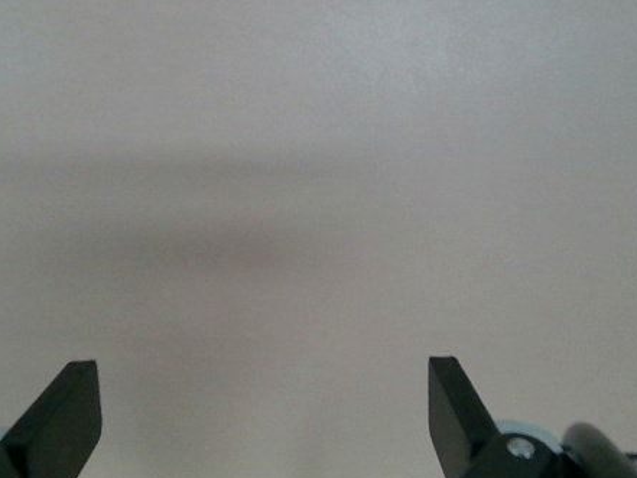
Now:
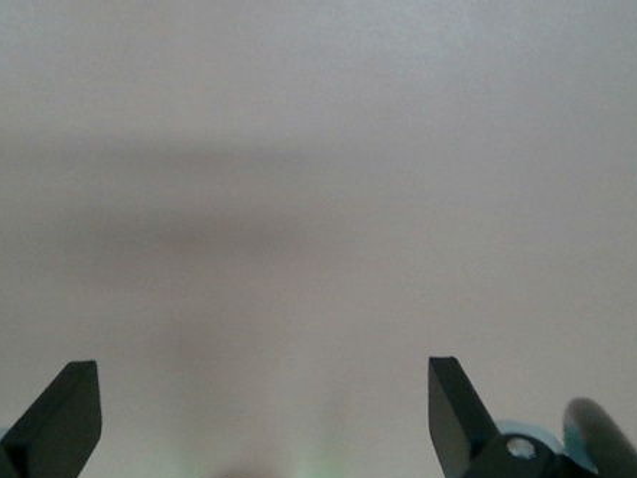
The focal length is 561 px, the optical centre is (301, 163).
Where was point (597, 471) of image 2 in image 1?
on the gripper
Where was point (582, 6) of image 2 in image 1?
[562, 37]
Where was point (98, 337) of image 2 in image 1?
hidden
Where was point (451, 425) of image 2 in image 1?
on the gripper
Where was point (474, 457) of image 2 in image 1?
on the gripper
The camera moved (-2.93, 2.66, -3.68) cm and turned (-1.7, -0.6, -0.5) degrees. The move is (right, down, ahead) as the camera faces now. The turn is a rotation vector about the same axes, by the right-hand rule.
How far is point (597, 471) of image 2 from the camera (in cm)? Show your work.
Same point in image 1: it moves with the camera, so can't triangulate
Estimated depth: about 10.5 cm
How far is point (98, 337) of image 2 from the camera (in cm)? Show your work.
Same point in image 1: hidden, so can't triangulate
Estimated depth: about 71.5 cm
